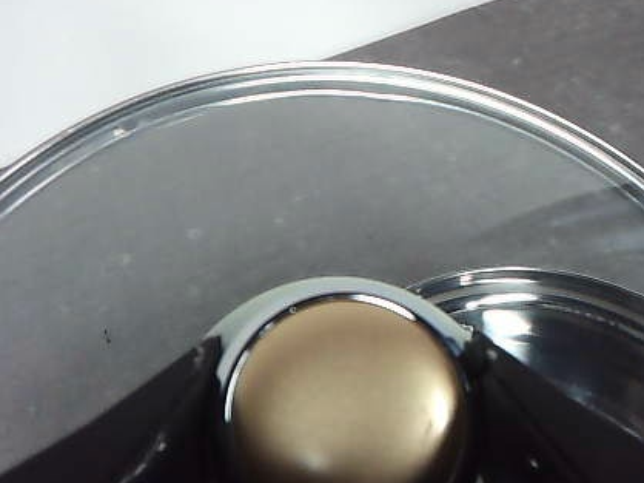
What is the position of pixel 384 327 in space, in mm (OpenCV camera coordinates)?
(10, 14, 112)

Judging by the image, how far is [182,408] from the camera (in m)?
0.102

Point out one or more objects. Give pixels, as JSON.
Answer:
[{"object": "lid", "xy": [147, 232]}]

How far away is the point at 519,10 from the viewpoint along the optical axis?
33.07 inches

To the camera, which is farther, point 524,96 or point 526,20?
point 526,20

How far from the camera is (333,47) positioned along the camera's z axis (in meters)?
0.785

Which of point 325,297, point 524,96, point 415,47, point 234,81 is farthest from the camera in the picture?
point 415,47

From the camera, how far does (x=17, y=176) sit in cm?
18.4

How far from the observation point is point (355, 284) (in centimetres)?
11.9

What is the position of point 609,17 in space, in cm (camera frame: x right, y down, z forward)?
(33.4, -26.0, 79.7)

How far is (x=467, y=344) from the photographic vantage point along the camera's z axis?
12.2 centimetres

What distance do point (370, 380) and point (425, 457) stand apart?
1.4 cm

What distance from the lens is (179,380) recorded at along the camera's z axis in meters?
0.110

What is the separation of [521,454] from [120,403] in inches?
2.24

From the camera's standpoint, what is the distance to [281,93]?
0.635 feet

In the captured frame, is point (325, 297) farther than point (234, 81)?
No

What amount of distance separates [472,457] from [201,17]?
2.195 feet
